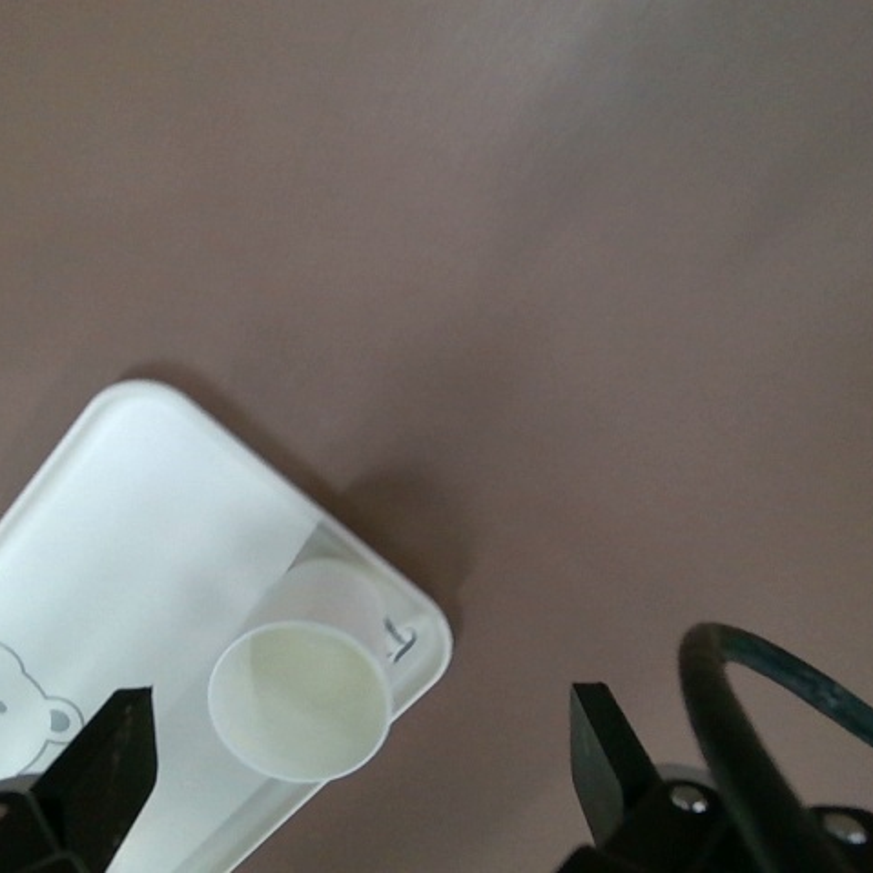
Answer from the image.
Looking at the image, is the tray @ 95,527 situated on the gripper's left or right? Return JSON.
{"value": "left"}
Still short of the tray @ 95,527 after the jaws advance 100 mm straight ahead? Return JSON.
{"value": true}
